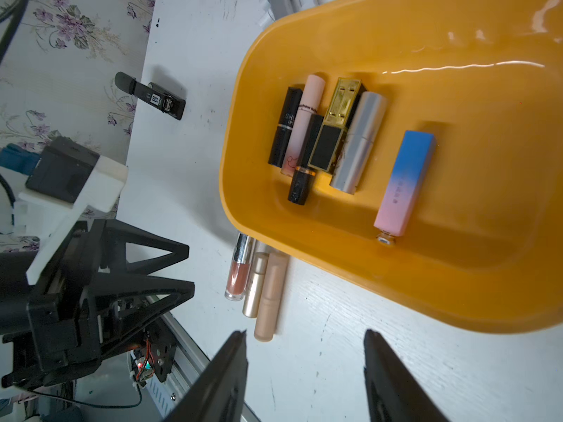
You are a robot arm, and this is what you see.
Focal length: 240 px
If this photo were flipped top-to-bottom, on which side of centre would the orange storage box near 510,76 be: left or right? right
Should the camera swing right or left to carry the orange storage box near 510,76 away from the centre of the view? left
